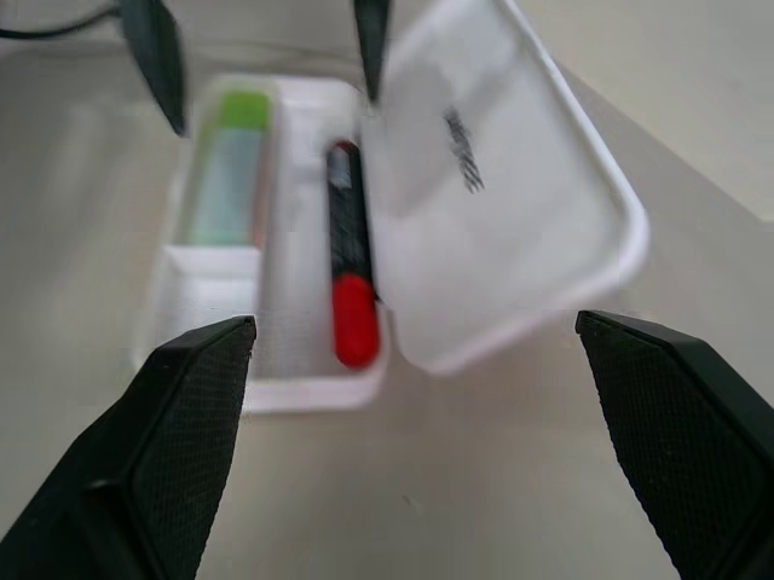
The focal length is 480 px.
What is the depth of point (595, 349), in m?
0.095
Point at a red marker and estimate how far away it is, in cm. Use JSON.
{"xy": [356, 323], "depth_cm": 20.1}
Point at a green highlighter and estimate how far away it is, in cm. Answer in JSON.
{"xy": [230, 193], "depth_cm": 23.7}
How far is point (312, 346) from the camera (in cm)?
21.8
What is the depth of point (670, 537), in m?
0.070
